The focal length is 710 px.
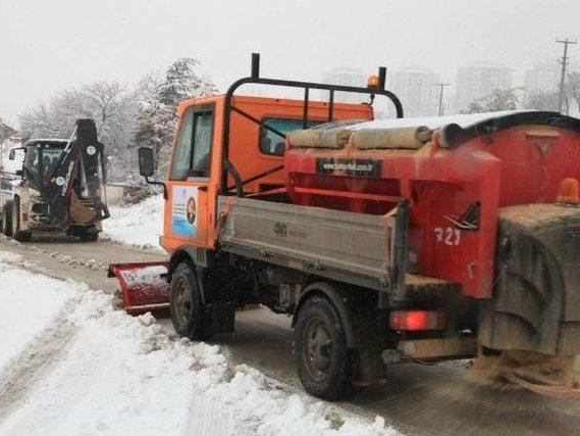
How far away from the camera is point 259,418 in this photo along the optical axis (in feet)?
17.1

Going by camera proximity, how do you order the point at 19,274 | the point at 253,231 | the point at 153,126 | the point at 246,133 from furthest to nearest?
the point at 153,126 → the point at 19,274 → the point at 246,133 → the point at 253,231

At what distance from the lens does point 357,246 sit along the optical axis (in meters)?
5.02

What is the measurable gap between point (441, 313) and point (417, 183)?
0.93 meters

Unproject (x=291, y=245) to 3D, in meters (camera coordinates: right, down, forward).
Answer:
(0.01, 0.22, 5.81)

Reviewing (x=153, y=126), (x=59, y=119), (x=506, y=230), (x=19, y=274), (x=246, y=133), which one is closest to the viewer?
(x=506, y=230)

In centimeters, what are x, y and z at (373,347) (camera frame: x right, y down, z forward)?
(63, 97, 534)

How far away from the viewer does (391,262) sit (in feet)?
15.2

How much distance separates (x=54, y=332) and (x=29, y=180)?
11.8 meters

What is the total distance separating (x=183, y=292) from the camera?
7982 mm

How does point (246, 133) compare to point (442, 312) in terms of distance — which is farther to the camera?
point (246, 133)

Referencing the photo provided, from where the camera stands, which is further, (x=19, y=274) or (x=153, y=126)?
(x=153, y=126)

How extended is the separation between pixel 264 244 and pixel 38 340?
3019 mm

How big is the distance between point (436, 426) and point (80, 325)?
4.65m

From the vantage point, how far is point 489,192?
4.62m

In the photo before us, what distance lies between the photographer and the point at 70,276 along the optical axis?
40.3 feet

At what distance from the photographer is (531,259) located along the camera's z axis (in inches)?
180

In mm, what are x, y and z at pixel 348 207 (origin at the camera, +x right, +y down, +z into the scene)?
(501, -88, 6151)

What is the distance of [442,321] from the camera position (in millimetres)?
4982

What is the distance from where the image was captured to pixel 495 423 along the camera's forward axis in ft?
17.7

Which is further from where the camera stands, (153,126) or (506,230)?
(153,126)

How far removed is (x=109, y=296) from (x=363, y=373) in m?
5.29

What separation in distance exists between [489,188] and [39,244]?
1599 cm
